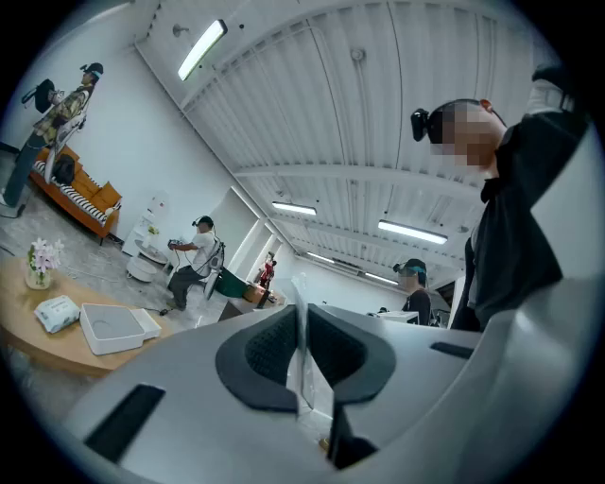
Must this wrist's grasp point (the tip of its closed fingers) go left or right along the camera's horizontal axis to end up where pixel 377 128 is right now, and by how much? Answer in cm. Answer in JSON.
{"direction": "right", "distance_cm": 85.0}

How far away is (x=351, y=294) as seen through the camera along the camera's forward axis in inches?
177.50

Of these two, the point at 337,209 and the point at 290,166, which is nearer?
the point at 290,166

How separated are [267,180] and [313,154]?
59.58 inches

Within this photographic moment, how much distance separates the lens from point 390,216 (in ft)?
7.71

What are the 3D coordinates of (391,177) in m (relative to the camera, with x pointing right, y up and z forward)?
(1.165, 0.781, 1.563)

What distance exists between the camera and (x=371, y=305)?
13.904ft

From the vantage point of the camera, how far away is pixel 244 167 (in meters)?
3.05

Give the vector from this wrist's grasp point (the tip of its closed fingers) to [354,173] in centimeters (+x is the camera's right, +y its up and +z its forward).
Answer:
(73.7, 94.4, 168.2)

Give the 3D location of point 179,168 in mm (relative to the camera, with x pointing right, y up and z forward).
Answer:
(-2440, 1400, 2186)

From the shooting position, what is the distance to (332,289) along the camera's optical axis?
4673mm

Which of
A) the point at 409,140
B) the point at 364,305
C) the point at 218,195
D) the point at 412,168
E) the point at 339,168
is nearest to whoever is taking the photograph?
the point at 409,140

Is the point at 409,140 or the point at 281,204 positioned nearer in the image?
the point at 409,140

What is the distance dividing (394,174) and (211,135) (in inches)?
136.72

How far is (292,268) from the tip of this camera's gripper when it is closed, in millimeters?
5219

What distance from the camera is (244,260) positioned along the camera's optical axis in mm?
4586

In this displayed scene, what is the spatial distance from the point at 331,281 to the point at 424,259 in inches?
116.86

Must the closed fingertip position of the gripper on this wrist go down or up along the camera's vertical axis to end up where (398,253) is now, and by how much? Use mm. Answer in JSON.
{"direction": "down", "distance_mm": 352}

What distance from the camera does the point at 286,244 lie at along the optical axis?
535.1cm

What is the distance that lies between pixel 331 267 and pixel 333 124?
4.40 m

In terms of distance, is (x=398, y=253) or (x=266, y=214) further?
(x=266, y=214)

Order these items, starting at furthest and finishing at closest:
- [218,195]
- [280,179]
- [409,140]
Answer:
[218,195] → [280,179] → [409,140]

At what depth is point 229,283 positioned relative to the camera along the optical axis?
3344mm

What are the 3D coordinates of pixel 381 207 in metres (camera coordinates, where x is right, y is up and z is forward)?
(1.427, 0.544, 2.299)

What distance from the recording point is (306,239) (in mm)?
5361

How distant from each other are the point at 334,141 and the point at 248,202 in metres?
3.12

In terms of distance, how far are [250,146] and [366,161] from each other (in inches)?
81.24
